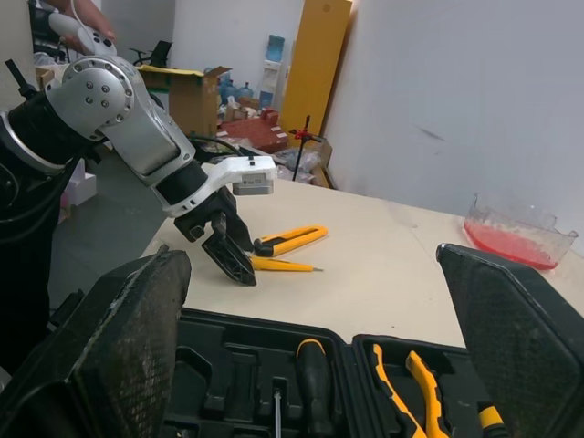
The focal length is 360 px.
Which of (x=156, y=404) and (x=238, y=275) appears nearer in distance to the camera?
(x=156, y=404)

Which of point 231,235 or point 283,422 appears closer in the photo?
point 283,422

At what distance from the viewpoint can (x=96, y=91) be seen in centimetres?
28.4

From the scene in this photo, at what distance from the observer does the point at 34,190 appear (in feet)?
1.049

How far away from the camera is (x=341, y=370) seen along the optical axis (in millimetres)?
269

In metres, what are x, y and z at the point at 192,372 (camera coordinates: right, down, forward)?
(-0.071, 0.109, 0.254)

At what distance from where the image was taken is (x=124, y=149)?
1.018ft

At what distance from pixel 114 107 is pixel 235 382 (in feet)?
0.771

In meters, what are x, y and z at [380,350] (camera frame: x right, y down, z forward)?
(0.074, 0.108, 0.295)

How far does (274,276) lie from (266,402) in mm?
178

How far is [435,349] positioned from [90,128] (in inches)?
13.70

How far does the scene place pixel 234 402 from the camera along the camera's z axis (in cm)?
23.8

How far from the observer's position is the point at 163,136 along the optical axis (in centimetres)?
31.5

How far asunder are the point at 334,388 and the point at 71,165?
12.08 inches

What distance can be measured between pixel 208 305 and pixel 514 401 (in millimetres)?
297

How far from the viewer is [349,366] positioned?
0.273 meters

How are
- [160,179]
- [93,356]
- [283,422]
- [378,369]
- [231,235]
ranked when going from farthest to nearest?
[231,235] → [160,179] → [378,369] → [283,422] → [93,356]

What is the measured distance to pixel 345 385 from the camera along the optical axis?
257 mm

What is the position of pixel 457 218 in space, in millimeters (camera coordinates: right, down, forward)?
(355, -3, 764)

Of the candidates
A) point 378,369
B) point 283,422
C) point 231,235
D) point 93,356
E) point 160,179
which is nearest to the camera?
point 93,356

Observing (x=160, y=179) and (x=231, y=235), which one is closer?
(x=160, y=179)

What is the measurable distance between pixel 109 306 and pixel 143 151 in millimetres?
280

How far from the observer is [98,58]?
0.282 m
